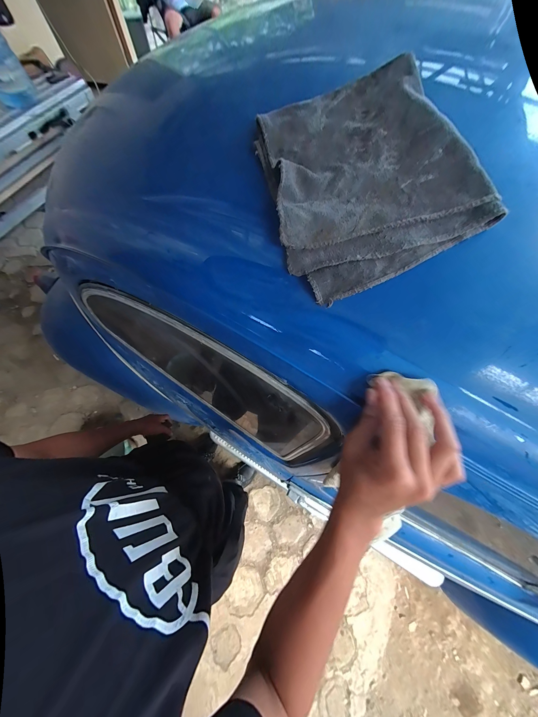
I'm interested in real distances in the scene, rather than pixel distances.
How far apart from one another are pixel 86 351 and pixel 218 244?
2.899 ft

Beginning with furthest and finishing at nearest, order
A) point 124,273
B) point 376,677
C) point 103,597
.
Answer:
point 376,677
point 124,273
point 103,597

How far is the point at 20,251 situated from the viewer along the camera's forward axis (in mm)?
1800

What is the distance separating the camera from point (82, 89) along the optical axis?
1.68 m

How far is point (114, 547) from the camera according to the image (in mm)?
228

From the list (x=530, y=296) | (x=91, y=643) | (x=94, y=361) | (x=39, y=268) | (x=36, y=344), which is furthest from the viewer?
(x=39, y=268)

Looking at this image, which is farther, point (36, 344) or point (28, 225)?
point (28, 225)

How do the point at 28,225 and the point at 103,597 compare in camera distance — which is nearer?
the point at 103,597

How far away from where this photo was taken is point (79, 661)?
0.489ft

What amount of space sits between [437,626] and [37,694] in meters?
1.87

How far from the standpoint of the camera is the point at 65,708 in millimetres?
132

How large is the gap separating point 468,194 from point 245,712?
51.6 cm

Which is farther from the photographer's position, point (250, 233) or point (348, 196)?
point (250, 233)

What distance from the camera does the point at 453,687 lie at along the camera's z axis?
1.10 metres

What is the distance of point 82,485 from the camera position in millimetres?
255

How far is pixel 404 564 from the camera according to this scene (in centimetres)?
110.9

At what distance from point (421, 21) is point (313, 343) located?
0.47m

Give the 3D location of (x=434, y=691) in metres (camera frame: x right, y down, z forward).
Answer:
(0.786, 1.585, 1.101)

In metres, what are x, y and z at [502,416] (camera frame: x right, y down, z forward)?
(0.227, 0.056, 0.225)

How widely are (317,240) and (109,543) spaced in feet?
1.20

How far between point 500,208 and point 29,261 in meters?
2.68

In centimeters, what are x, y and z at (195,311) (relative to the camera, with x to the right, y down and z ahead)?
(-9.7, -6.2, 30.4)

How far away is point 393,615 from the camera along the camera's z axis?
1.19 metres
